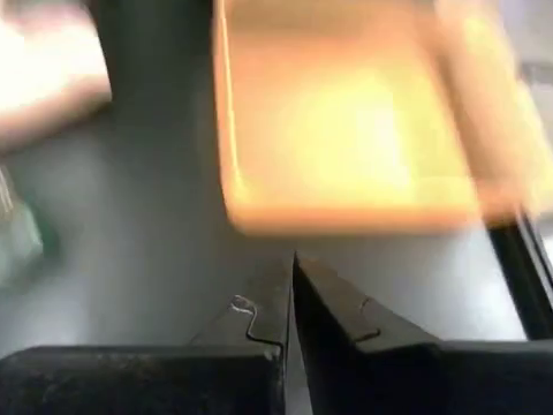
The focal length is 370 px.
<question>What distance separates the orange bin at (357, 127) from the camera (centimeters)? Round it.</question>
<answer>34 cm</answer>
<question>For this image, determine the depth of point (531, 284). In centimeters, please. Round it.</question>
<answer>32 cm</answer>
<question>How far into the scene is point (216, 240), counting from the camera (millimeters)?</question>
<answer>261 mm</answer>
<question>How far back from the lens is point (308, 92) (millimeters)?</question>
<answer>335 mm</answer>
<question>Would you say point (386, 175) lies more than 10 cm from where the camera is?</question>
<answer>yep</answer>
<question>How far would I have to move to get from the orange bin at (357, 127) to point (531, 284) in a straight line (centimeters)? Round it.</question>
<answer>20 cm</answer>
